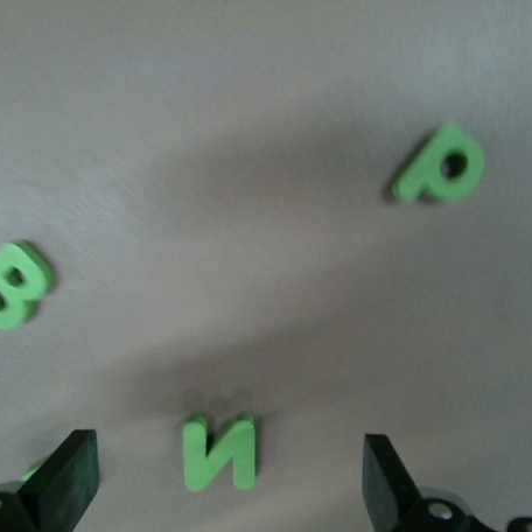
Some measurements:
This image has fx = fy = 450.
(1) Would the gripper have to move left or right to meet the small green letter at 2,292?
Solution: left
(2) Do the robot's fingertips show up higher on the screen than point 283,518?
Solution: Yes.
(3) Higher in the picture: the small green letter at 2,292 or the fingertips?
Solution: In the picture, the small green letter at 2,292 appears higher than the fingertips.
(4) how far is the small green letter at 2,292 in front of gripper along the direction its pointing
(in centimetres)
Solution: Around 0.9 centimetres forward.
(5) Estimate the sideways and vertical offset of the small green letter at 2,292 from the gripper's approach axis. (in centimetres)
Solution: It's 8.6 centimetres left and 5.9 centimetres up in the gripper's frame.
